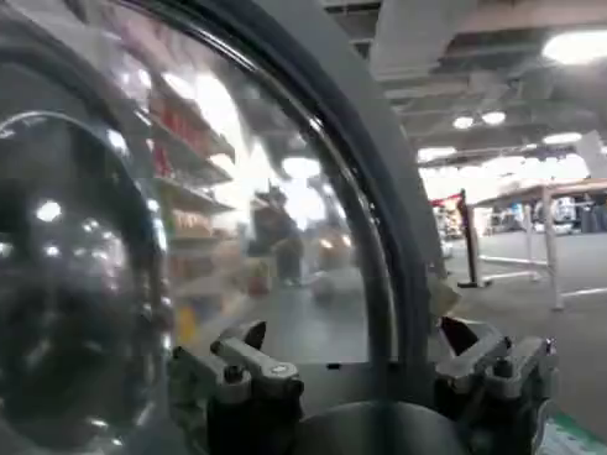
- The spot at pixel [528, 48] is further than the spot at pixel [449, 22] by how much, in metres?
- Roughly 1.39 metres.
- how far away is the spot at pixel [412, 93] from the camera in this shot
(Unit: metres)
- Roughly 7.29 metres.
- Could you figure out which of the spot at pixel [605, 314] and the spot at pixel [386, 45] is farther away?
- The spot at pixel [386, 45].
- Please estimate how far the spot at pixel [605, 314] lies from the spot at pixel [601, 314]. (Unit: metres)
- Roughly 0.02 metres.
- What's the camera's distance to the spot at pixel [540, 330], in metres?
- Roughly 2.00 metres.
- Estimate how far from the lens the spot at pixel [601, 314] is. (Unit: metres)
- Roughly 2.11 metres.
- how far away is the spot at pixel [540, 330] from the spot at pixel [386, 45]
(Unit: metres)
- Roughly 4.57 metres.
